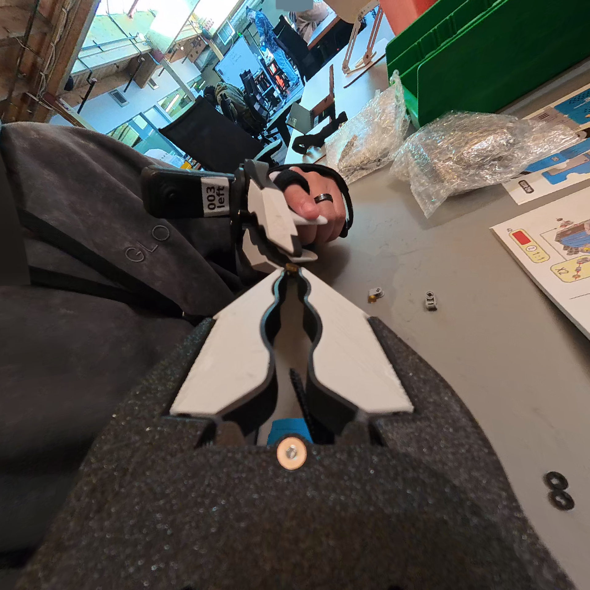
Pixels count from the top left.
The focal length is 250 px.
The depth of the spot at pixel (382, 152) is 37.9 centimetres.
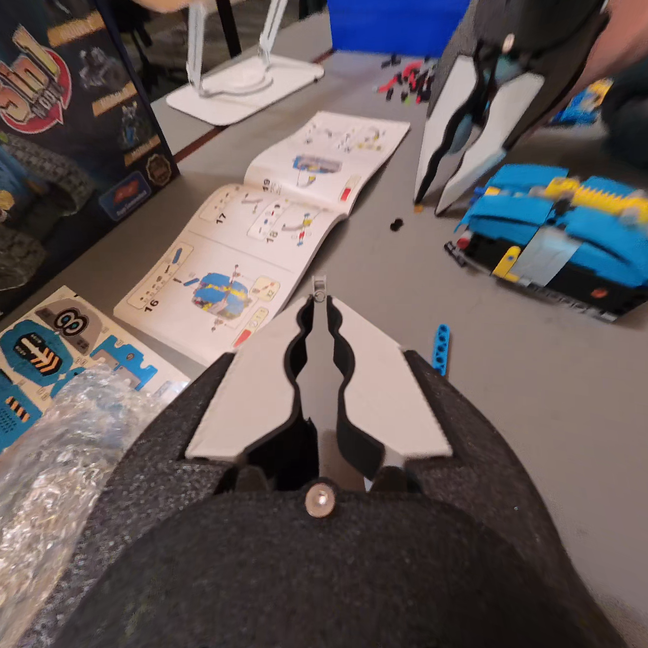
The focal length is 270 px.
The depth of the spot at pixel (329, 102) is 39.4 centimetres.
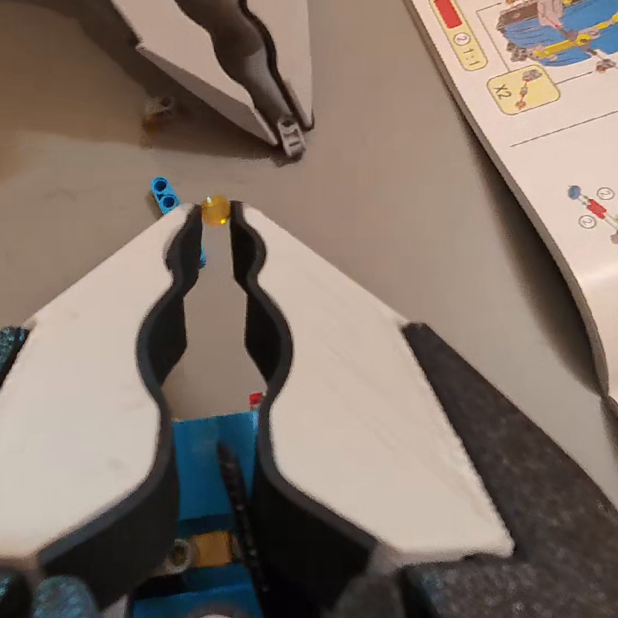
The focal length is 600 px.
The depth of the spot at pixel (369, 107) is 24.1 centimetres.
